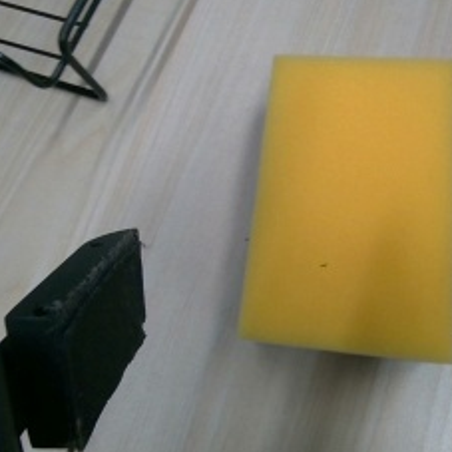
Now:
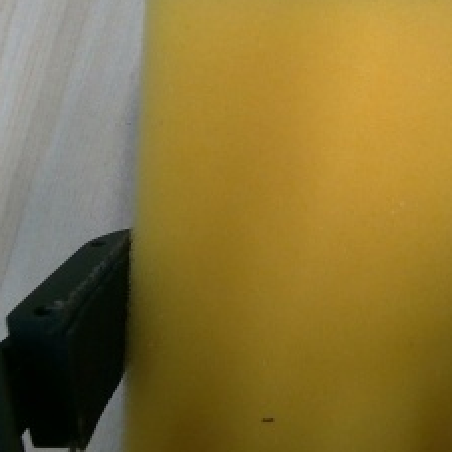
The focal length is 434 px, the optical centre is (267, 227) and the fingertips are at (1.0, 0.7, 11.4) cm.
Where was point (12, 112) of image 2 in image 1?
[177, 126]
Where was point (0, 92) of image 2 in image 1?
[172, 115]
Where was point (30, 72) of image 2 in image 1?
[189, 106]
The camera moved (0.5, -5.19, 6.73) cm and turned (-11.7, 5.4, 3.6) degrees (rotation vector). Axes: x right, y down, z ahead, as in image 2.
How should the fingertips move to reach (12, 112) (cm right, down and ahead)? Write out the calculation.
Same point in image 1: (177, 126)
Lens distortion: small
Without the rotation = (177, 126) rotated by (11.7, -5.4, -3.6) degrees = (115, 30)
Disparity in x = 115 - 12 = 103 px
Pixels from centre = 115 - 267 = -152 px
Depth = (focal length * move right - pixels from centre * move ahead) / disparity = (434 * 0.5 - (-152) * 6.73) / 103 = (217 - (-1022.96)) / 103 = 1239.96 / 103 = 12.0 cm
Right of the camera = (x - centre x) * depth / focal length = (12 - 267) * 12.0 / 434 = -7.1 cm
Down from the camera = (y - centre y) * depth / focal length = (112 - 227) * 12.0 / 434 = -3.2 cm
From the fingertips = (right, down, depth) - fingertips = (-7.1, -3.2, 12.0) - (1.0, 0.7, 11.4) = (-8.1, -3.9, 0.6) cm
Between the fingers? no
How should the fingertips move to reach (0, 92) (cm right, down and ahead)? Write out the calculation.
Same point in image 1: (172, 115)
Lens distortion: small
Without the rotation = (172, 115) rotated by (11.7, -5.4, -3.6) degrees = (108, 17)
Disparity in x = 108 - 0 = 108 px
Pixels from centre = 108 - 267 = -159 px
Depth = (focal length * move right - pixels from centre * move ahead) / disparity = (434 * 0.5 - (-159) * 6.73) / 108 = (217 - (-1070.07)) / 108 = 1287.07 / 108 = 11.9 cm
Right of the camera = (x - centre x) * depth / focal length = (0 - 267) * 11.9 / 434 = -7.3 cm
Down from the camera = (y - centre y) * depth / focal length = (92 - 227) * 11.9 / 434 = -3.7 cm
From the fingertips = (right, down, depth) - fingertips = (-7.3, -3.7, 11.9) - (1.0, 0.7, 11.4) = (-8.3, -4.4, 0.5) cm
Between the fingers? no
